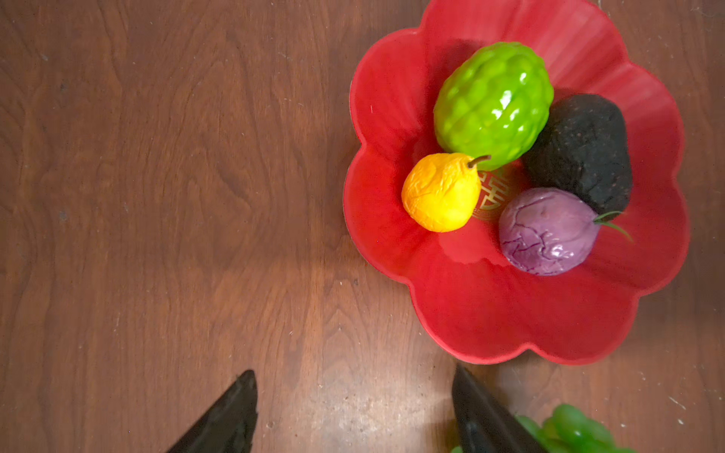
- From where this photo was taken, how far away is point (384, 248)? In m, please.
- Approx. 0.169 m.
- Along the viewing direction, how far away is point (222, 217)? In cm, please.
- Approx. 19.5 cm.
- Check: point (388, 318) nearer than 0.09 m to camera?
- No.
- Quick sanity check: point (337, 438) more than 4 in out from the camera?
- Yes.
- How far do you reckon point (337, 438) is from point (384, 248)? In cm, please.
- Approx. 14.0 cm.
